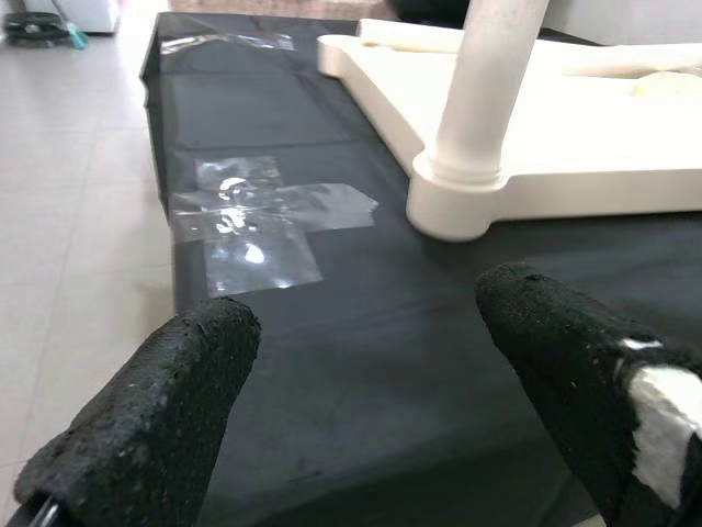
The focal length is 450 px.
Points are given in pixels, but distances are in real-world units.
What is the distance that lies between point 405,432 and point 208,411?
0.327 ft

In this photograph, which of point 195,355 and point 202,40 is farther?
point 202,40

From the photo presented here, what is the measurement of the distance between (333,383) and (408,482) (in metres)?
0.043

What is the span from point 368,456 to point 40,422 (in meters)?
0.955

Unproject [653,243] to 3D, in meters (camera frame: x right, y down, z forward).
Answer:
(0.182, -0.012, 0.272)

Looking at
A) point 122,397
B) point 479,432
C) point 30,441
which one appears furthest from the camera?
point 30,441

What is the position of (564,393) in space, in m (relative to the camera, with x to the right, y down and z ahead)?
(0.034, 0.022, 0.073)

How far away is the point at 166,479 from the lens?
6.2 cm

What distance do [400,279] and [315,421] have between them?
0.291ft

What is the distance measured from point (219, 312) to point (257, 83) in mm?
406

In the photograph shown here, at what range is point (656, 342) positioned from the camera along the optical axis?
0.062 m

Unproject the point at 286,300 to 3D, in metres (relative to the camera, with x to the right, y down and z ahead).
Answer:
(-0.032, 0.017, 0.200)

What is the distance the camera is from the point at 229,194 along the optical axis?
0.267 metres

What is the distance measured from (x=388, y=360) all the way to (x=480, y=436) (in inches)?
1.74

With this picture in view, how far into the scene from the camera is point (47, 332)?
3.295 ft

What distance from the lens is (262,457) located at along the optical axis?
0.143 metres

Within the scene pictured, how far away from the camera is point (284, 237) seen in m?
0.237

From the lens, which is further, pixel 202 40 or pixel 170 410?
pixel 202 40

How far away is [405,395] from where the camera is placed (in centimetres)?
16.7

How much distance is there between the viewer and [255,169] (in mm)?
296

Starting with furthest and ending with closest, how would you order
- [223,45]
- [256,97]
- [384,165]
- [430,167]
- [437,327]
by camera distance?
1. [223,45]
2. [256,97]
3. [384,165]
4. [430,167]
5. [437,327]

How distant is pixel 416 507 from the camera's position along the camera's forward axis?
165mm

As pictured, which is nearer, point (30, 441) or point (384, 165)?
point (384, 165)
